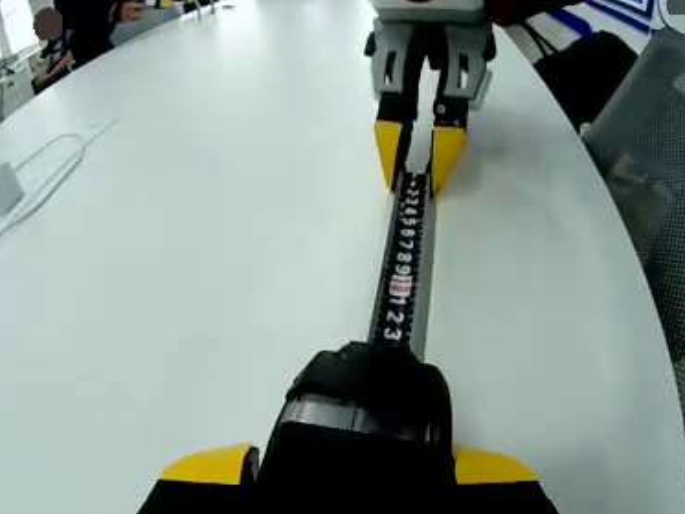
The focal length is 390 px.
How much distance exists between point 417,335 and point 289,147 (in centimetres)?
22.4

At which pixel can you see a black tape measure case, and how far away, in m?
(357, 448), 0.082 m

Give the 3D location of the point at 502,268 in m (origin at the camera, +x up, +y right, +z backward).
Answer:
(-0.007, 0.097, -0.221)

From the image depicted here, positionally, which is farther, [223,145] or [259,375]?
[223,145]

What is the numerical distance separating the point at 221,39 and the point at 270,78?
0.424 metres

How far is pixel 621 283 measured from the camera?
0.204 metres

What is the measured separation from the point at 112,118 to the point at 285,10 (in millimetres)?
800

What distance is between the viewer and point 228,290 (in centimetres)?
22.4

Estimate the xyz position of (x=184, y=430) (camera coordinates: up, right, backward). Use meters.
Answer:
(-0.083, -0.077, -0.163)

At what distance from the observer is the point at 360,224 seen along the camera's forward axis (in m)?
0.258

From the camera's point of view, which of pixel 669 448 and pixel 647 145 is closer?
pixel 669 448

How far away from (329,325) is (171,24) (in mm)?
1479

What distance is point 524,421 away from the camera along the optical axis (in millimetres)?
155

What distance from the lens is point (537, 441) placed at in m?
0.147

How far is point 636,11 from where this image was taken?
129.9cm

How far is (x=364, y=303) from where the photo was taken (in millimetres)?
211

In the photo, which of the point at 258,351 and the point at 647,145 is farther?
the point at 647,145

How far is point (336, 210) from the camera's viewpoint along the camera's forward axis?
0.271 meters
